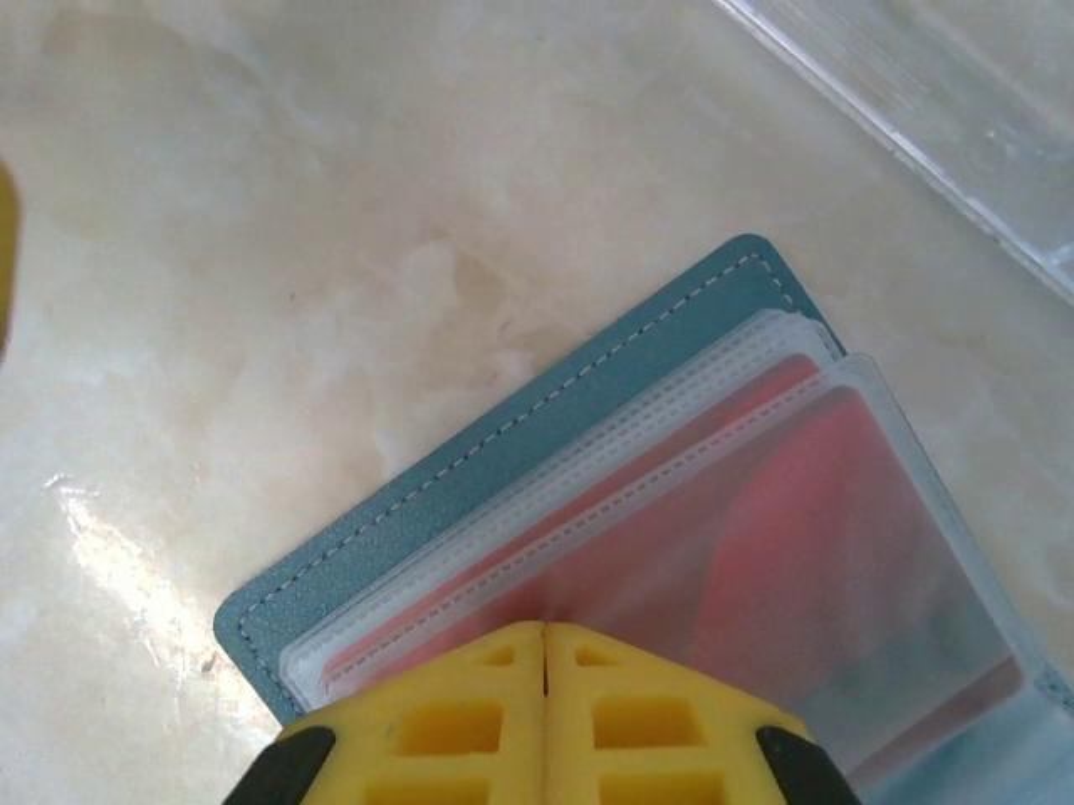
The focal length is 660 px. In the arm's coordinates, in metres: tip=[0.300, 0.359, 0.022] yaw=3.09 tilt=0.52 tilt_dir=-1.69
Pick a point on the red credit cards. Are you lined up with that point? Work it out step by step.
Red credit cards: at (789, 537)
Going straight down, the gripper lands at: (538, 634)
Error right in the picture: about 0.040 m
Error up in the picture: about 0.015 m
Picture right, in the arm's axes = (cos(yaw), sin(yaw)) = (cos(3.09), sin(3.09)) = (-0.999, 0.052)
Picture up, in the arm's axes = (-sin(yaw), cos(yaw)) = (-0.052, -0.999)
Move = error right * picture right + error up * picture up = 0.040 * (-0.999, 0.052) + 0.015 * (-0.052, -0.999) = (-0.041, -0.013) m
Goal = tip + move = (0.300, 0.359) + (-0.041, -0.013) = (0.259, 0.346) m
Distance to move = sqrt((-0.041)^2 + (-0.013)^2) = 0.043 m
Lined up (within 0.02 m)? 0.043 >= 0.02, so no
